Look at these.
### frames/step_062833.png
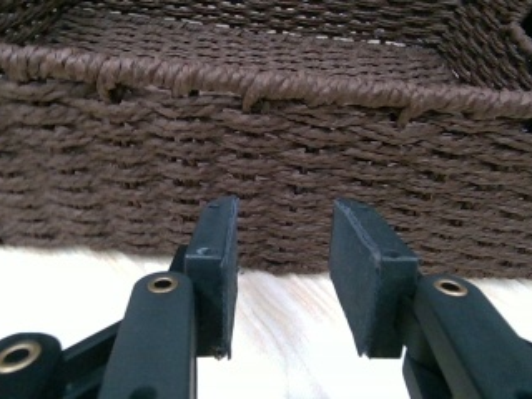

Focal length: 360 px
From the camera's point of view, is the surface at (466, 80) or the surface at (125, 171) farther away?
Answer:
the surface at (466, 80)
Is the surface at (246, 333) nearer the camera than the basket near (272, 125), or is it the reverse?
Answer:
the basket near (272, 125)
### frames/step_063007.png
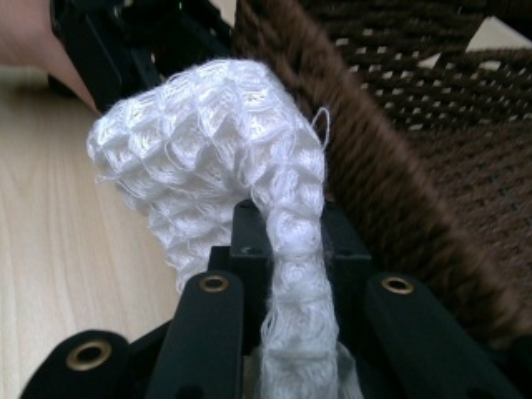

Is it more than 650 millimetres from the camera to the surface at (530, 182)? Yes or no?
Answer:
no
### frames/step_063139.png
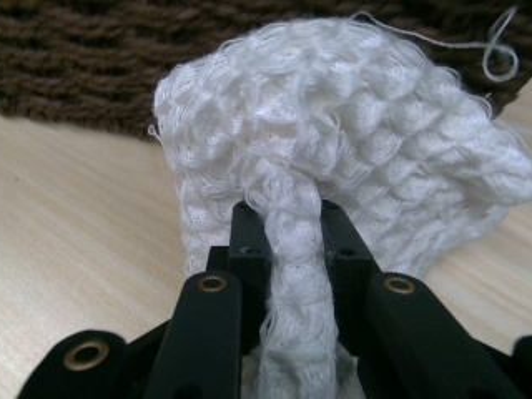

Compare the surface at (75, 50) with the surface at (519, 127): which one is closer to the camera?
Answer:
the surface at (75, 50)
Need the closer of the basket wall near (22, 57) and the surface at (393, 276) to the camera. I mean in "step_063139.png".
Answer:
the surface at (393, 276)
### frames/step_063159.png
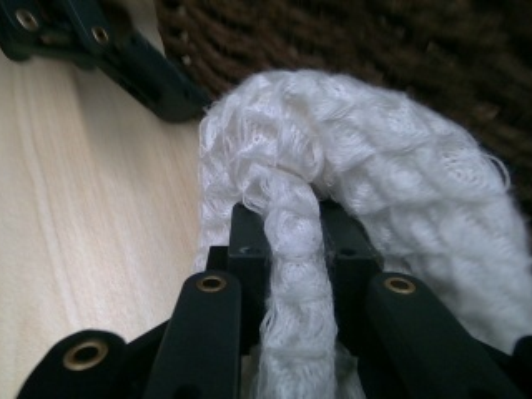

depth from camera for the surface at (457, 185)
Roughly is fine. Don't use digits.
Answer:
eighty millimetres
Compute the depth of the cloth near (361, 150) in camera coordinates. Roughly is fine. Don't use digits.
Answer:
eighty-six millimetres
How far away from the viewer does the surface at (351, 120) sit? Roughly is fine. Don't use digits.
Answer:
eighty-six millimetres
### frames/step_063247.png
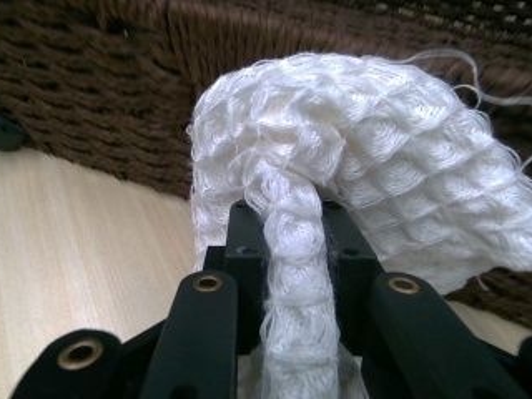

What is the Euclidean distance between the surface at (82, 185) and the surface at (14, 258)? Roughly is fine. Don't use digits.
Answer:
fifty-five millimetres
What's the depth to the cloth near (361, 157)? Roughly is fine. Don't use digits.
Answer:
eighty-seven millimetres
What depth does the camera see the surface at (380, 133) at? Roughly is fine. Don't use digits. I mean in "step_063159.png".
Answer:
eighty-four millimetres
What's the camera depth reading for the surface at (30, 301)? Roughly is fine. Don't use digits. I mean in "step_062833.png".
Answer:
one hundred seventy-seven millimetres
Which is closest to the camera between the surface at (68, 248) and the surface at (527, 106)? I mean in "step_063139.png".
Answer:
the surface at (68, 248)
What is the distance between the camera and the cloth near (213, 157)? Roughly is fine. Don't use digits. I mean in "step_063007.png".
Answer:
ninety-six millimetres
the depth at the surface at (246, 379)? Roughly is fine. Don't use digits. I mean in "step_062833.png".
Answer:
one hundred seventy-one millimetres
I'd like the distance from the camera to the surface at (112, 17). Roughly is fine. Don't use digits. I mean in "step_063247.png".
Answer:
one hundred twenty millimetres
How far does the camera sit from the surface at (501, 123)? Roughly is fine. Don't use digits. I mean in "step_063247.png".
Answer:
eighty-eight millimetres
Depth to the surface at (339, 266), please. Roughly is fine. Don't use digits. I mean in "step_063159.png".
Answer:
seventy-six millimetres
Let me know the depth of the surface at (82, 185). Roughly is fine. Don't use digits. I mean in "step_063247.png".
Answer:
two hundred seventeen millimetres
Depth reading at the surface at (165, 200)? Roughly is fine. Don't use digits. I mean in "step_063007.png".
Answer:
one hundred eighteen millimetres
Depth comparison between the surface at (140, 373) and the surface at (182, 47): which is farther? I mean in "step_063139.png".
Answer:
the surface at (182, 47)
